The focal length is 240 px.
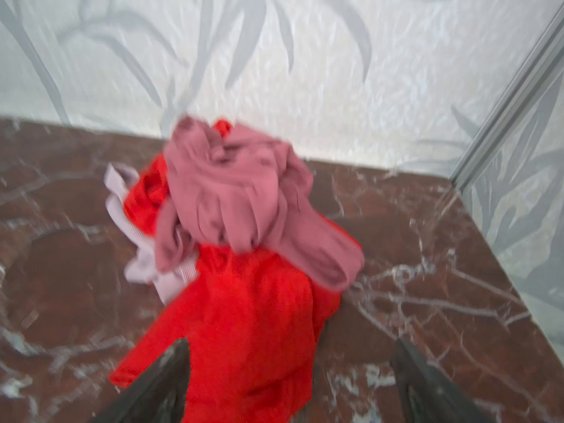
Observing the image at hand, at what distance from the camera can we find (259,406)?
0.17 m

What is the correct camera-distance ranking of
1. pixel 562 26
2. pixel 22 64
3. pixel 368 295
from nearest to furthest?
pixel 368 295
pixel 562 26
pixel 22 64

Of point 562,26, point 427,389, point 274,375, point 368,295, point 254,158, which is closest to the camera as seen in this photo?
point 427,389

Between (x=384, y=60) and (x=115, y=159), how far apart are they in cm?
46.7

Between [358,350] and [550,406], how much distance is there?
7.10 inches

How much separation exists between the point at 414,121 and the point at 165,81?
1.499ft

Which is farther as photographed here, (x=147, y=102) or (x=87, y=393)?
(x=147, y=102)

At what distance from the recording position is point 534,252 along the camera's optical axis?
337 millimetres

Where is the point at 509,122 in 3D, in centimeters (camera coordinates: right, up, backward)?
(37.8, 13.8, -38.7)

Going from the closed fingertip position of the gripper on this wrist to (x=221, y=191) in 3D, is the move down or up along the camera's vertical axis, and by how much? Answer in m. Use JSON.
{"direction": "up", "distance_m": 0.066}

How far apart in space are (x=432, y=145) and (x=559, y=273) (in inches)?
10.24

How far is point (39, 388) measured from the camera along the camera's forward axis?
0.20 meters

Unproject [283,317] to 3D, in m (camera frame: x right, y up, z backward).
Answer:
(0.001, -0.081, -0.195)

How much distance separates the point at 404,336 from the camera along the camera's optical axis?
0.25 metres

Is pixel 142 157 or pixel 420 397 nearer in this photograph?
pixel 420 397

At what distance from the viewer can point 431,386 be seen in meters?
0.07

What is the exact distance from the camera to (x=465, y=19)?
0.34 meters

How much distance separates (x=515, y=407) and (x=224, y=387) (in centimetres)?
26.4

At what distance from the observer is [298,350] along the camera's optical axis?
0.648 feet

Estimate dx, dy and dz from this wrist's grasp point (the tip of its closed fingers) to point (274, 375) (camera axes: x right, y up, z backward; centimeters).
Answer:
(-0.7, -6.5, -8.5)

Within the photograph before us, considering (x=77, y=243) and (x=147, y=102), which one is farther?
(x=147, y=102)

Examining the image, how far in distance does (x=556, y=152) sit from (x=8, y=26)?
0.86m

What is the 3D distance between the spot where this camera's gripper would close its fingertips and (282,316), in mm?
106

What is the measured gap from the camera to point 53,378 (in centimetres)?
20.3

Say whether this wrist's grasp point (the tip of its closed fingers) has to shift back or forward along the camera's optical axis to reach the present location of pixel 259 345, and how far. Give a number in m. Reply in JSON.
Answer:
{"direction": "forward", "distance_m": 0.084}

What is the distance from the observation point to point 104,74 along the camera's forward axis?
435mm

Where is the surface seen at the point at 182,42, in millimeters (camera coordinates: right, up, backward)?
(-161, 256, -392)
